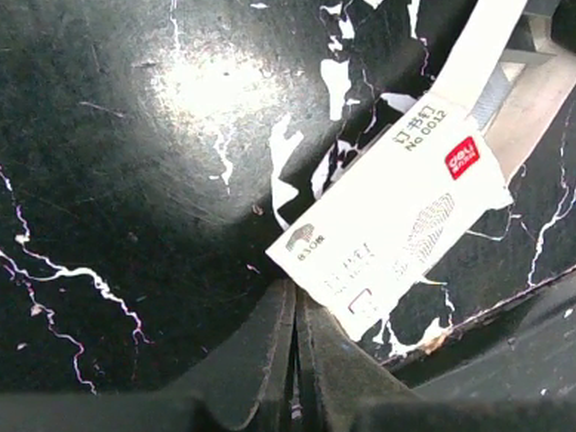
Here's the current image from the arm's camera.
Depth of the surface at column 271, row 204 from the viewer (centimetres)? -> Maybe 14.1 centimetres.
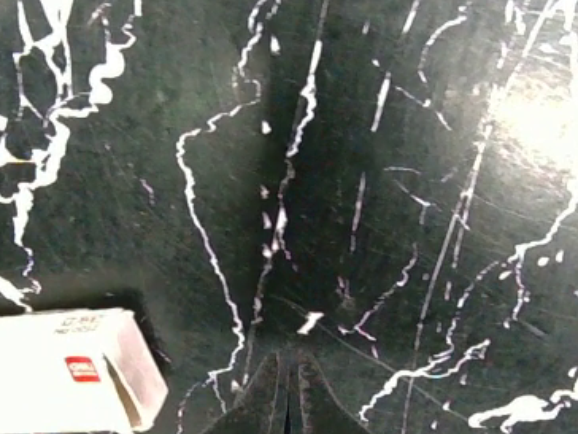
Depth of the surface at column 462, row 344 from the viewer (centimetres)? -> Maybe 15.5 centimetres.
